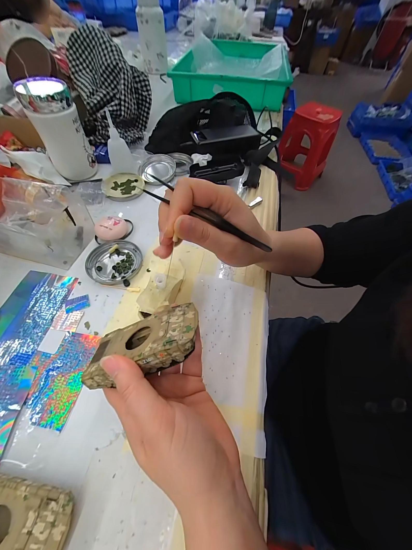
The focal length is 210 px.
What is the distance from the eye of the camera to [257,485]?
0.621 feet

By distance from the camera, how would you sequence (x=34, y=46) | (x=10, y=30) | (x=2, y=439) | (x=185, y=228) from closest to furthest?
(x=185, y=228), (x=2, y=439), (x=34, y=46), (x=10, y=30)

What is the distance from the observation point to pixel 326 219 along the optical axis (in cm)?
195.2

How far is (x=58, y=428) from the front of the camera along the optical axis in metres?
0.203

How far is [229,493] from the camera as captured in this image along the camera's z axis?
5.10 inches

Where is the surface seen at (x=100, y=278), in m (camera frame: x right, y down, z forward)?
(-0.152, 0.005, 0.298)

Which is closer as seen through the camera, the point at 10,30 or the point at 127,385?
the point at 127,385

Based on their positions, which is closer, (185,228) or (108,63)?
(185,228)

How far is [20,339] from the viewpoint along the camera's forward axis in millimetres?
248

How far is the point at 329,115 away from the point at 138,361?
210.5 cm

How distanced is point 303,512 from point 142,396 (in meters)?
0.344

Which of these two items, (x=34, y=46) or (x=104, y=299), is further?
(x=34, y=46)

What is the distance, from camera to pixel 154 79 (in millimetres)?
809

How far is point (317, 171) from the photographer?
1.711 metres

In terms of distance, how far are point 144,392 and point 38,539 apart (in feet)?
0.472

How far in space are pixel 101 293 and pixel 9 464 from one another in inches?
7.02

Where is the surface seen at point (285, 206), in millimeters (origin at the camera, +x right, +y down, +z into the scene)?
(703, -602, 1824)

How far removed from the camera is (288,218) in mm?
1870

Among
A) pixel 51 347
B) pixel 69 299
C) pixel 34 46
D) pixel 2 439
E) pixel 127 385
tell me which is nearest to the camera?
pixel 127 385

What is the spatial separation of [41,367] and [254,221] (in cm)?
28.1

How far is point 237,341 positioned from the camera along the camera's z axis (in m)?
0.258

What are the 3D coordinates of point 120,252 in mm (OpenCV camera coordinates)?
(-134, -36, 325)

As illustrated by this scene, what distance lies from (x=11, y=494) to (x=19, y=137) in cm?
57.8
